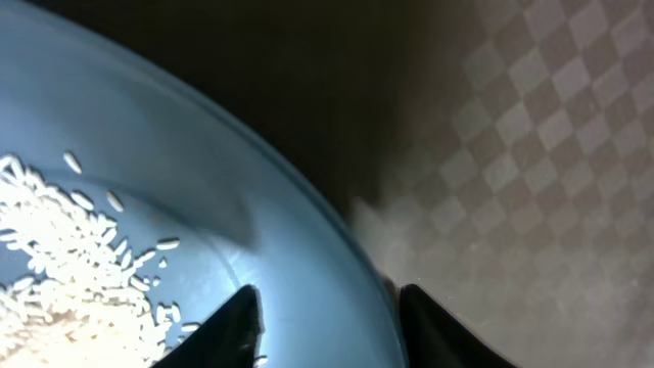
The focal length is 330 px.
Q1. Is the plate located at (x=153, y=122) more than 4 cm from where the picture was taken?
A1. yes

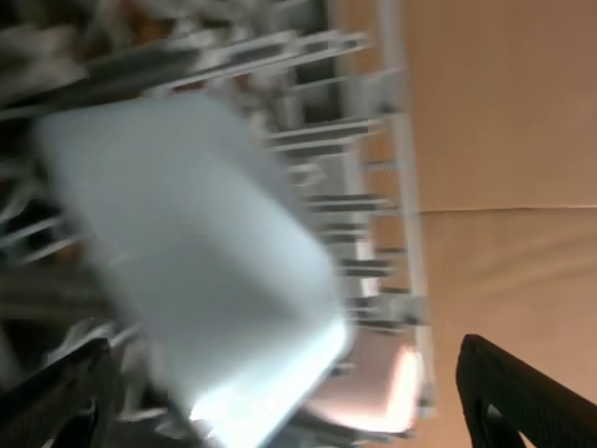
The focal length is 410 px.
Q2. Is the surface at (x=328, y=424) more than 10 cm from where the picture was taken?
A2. yes

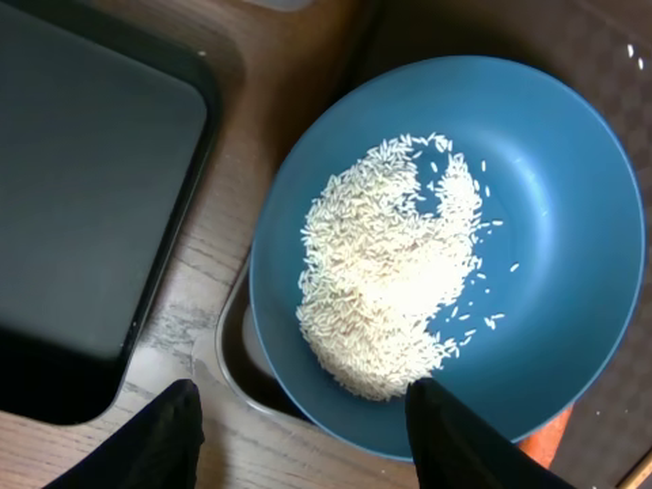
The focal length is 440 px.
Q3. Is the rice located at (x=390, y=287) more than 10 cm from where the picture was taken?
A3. yes

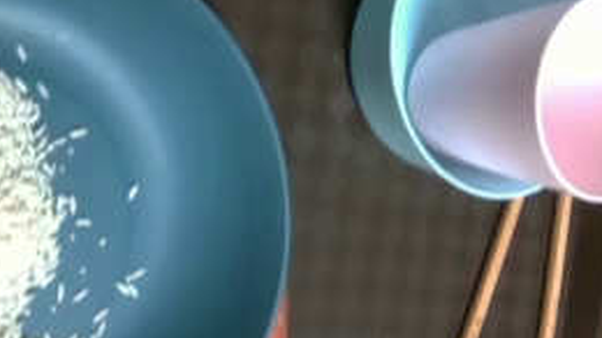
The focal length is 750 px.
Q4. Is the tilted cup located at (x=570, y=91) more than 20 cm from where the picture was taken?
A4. yes

